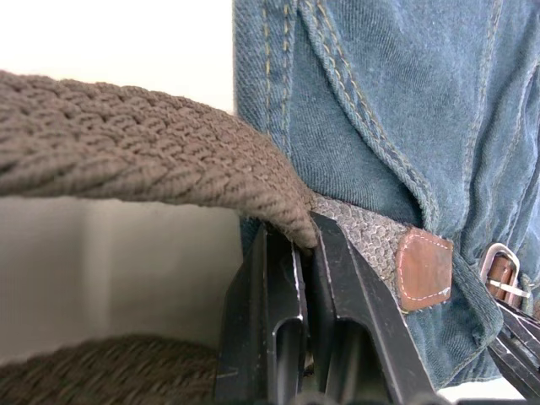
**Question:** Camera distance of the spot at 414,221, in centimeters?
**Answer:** 13.3cm

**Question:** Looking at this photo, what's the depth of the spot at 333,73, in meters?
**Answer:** 0.103m

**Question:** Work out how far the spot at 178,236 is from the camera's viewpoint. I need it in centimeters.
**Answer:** 8.7cm

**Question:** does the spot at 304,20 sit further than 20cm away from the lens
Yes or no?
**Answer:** No

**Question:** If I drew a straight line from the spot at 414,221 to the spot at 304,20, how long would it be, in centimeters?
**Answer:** 8.6cm

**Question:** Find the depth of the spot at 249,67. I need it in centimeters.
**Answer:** 8.9cm

